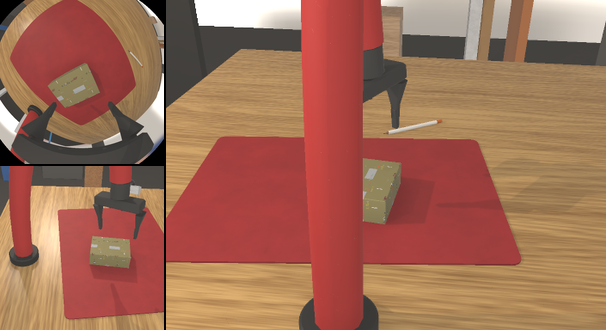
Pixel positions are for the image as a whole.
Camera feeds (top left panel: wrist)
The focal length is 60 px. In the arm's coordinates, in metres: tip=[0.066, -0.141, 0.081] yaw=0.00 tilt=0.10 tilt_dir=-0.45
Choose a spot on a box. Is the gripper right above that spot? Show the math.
Box: pixel (74, 86)
Where the gripper would land: (80, 90)
Offset right in the picture ≈ -0.015 m
Offset up in the picture ≈ 0.013 m
Picture right, in the arm's axes = (cos(yaw), sin(yaw)) = (cos(0.00), sin(0.00)) = (1.000, 0.000)
Picture up, in the arm's axes = (-sin(yaw), cos(yaw)) = (0.000, 1.000)
Move = offset right × picture right + offset up × picture up = -0.015 × (1.000, 0.000) + 0.013 × (0.000, 1.000) = (-0.015, 0.013) m
Target = tip + move = (0.066, -0.141) + (-0.015, 0.013) = (0.051, -0.128) m
Distance to move = √((-0.015)² + 0.013²) = 0.01985 m
Lined up (within 0.02 m)? 0.01985 < 0.02, so yes
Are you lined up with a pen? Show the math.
Pen: pixel (135, 58)
Where the gripper would land: (80, 90)
Offset right in the picture ≈ 0.242 m
Offset up in the picture ≈ 0.108 m
Picture right, in the arm's axes = (cos(yaw), sin(yaw)) = (cos(0.00), sin(0.00)) = (1.000, 0.000)
Picture up, in the arm's axes = (-sin(yaw), cos(yaw)) = (0.000, 1.000)
Move = offset right × picture right + offset up × picture up = 0.242 × (1.000, 0.000) + 0.108 × (0.000, 1.000) = (0.242, 0.108) m
Target = tip + move = (0.066, -0.141) + (0.242, 0.108) = (0.308, -0.033) m
Distance to move = √(0.242² + 0.108²) = 0.265 m
Lined up (within 0.02 m)? 0.265 ≥ 0.02, so no
